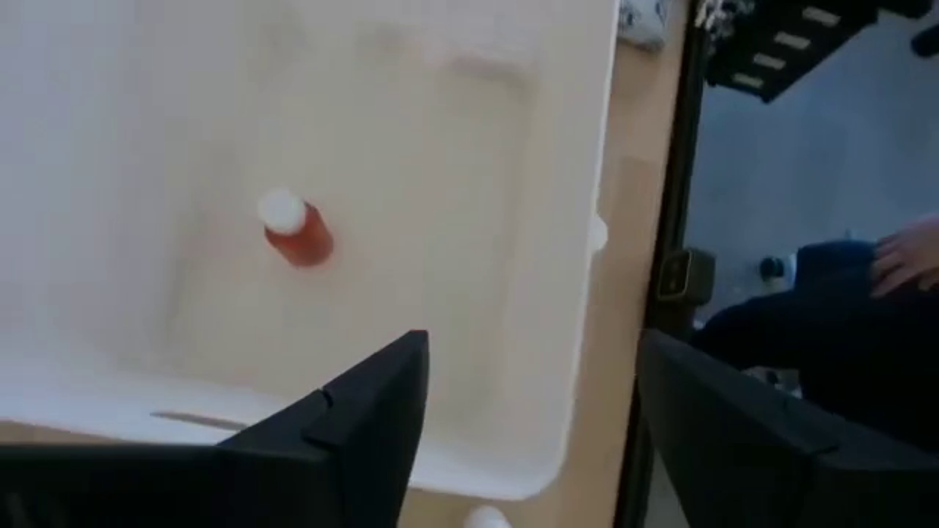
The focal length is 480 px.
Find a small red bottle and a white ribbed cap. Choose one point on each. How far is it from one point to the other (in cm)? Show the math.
Small red bottle: at (298, 235), depth ≈ 35.2 cm
White ribbed cap: at (282, 207), depth ≈ 33.8 cm
Offset across the image ≈ 2.0 cm
Depth offset = 35.2 − 33.8 = 1.4 cm
Distance = √(offset across the image² + depth offset²) = √(2.0² + 1.4²) = 2.4 cm
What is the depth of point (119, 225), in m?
0.412
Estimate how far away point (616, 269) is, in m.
0.464
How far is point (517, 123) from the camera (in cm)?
48.2
